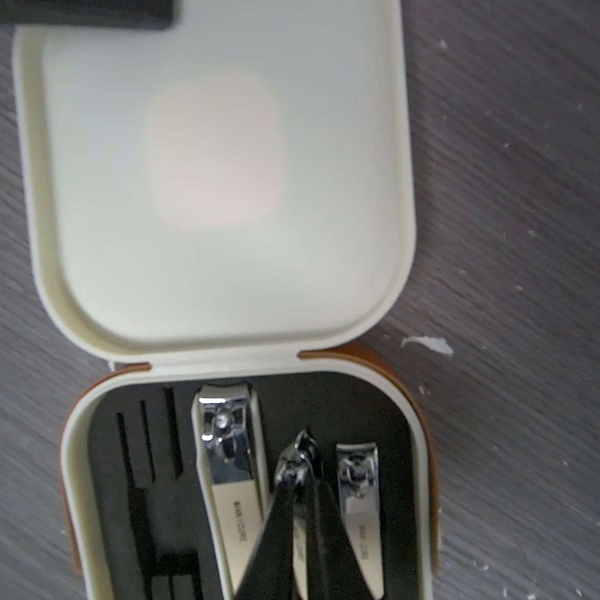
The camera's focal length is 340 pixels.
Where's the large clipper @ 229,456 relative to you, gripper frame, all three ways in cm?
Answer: 2.4 cm left / 1.1 cm up / 0.2 cm forward
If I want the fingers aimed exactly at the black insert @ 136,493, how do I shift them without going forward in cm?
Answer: 5.4 cm left / 0.6 cm down
